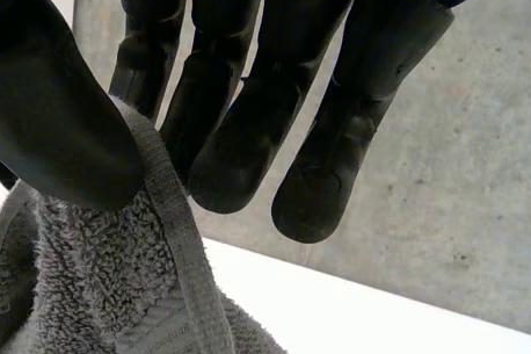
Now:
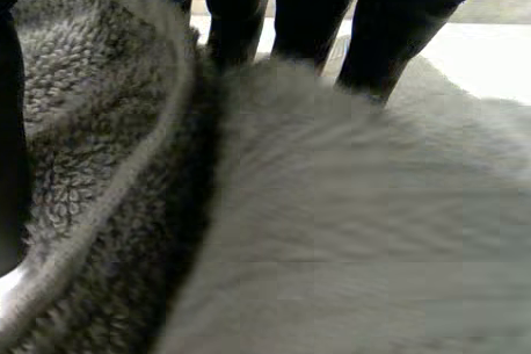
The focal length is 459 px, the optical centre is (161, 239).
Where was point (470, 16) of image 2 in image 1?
[440, 301]
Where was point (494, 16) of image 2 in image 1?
[458, 306]
